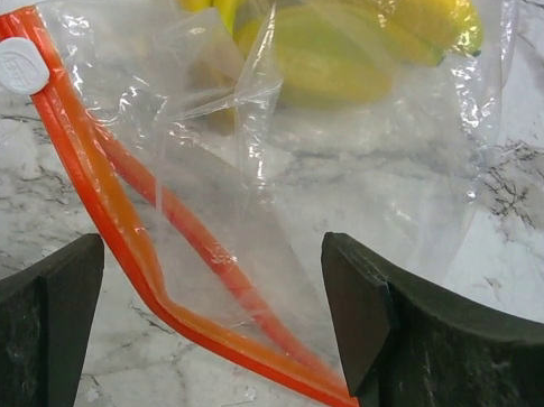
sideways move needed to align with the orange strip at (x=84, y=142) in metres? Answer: 0.037 metres left
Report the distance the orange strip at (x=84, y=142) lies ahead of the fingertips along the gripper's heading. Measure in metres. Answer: 0.014 metres
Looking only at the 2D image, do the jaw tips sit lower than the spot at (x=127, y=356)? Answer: no
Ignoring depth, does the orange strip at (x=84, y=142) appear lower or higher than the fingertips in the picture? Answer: higher
